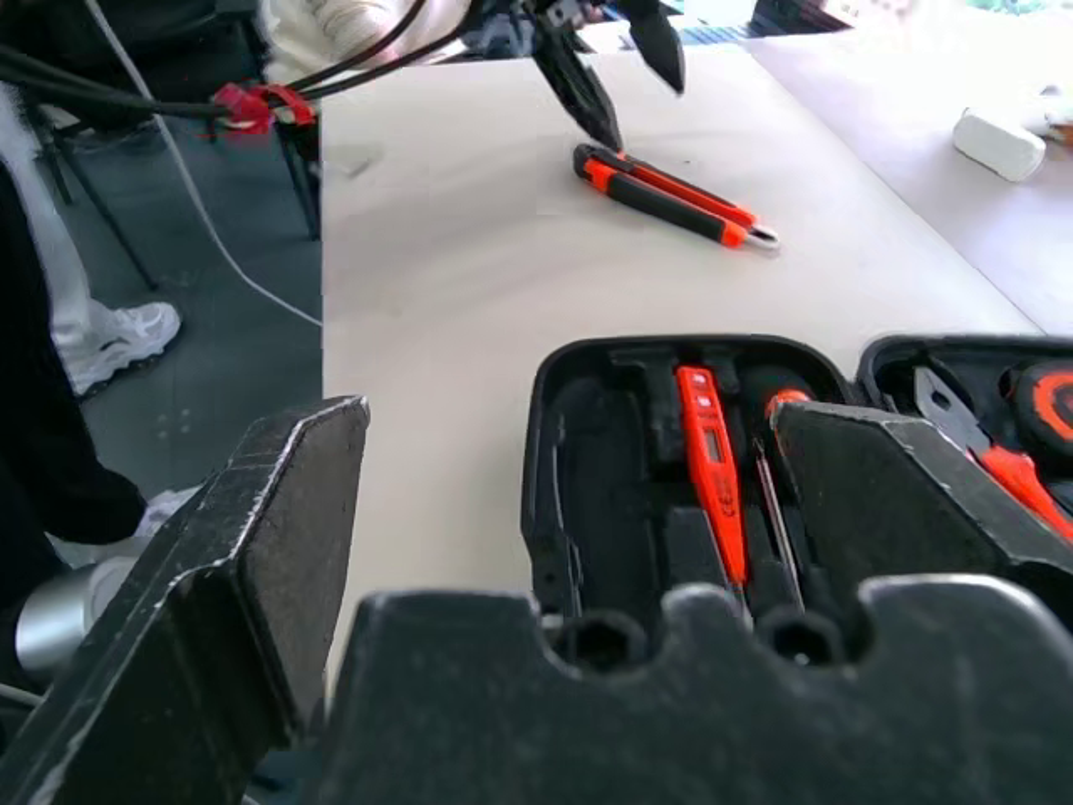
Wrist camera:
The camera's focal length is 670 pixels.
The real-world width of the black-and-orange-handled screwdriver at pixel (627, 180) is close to 2.8 cm.
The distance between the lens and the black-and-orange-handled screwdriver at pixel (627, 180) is 40.6 cm.
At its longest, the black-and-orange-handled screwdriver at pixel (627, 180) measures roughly 13.7 cm.
